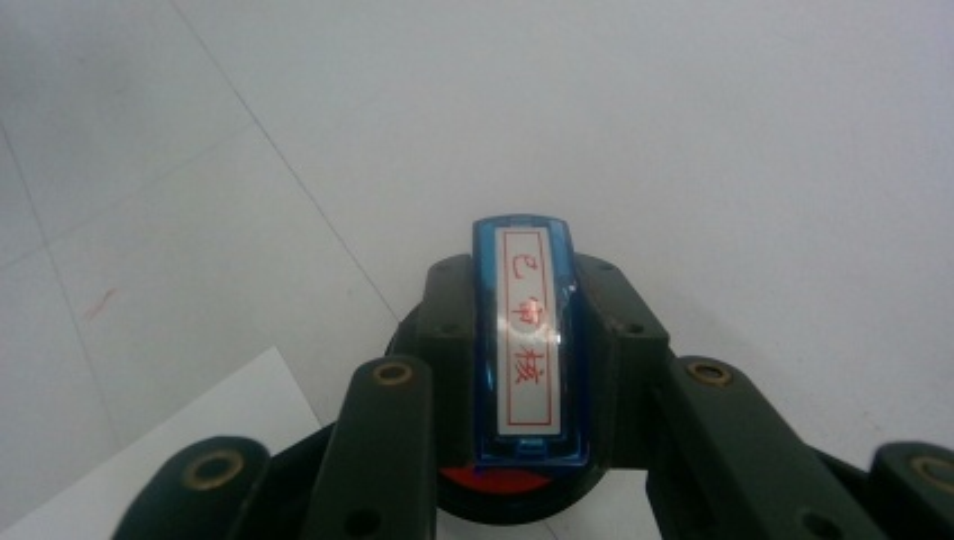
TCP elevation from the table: 4.3 cm
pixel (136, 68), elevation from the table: 0.0 cm
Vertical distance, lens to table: 14.8 cm
